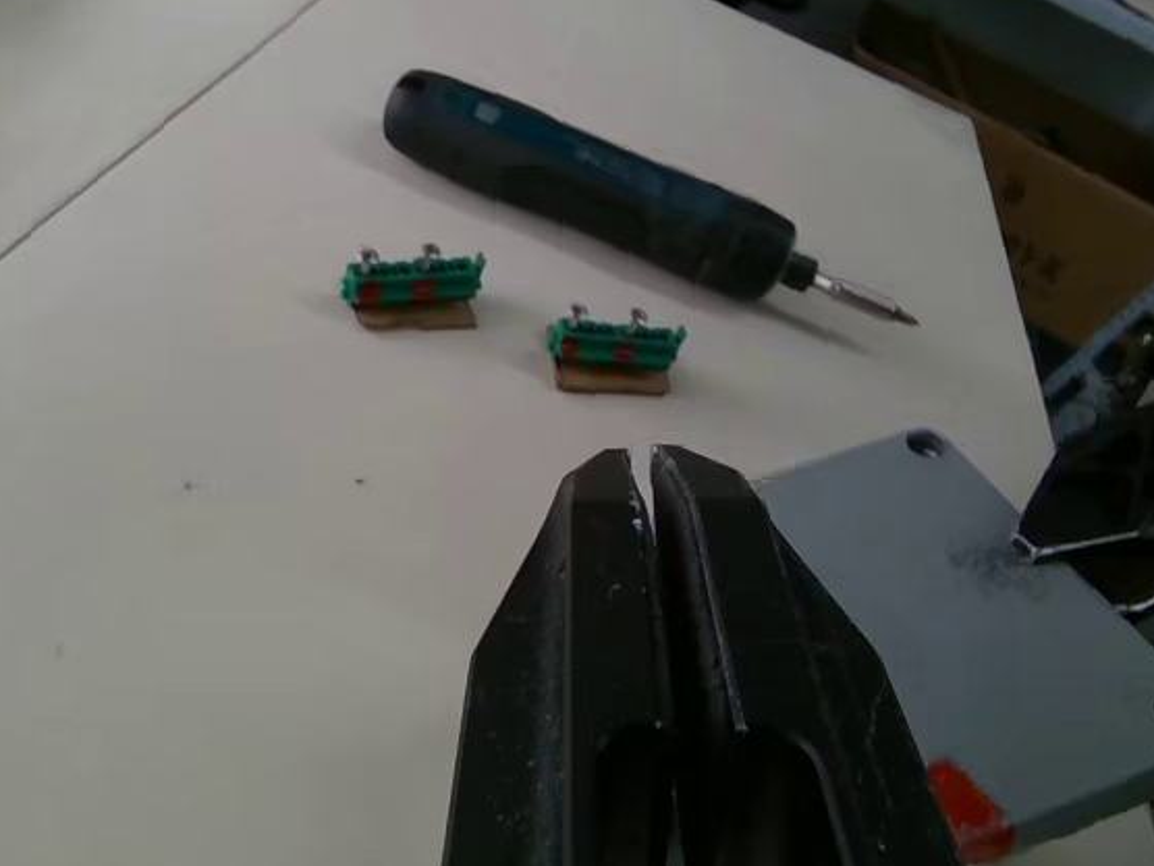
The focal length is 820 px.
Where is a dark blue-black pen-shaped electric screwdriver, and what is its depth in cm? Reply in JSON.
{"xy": [486, 142], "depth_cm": 31.7}
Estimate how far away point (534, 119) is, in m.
0.321
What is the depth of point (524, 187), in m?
0.326
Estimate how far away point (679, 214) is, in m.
0.321
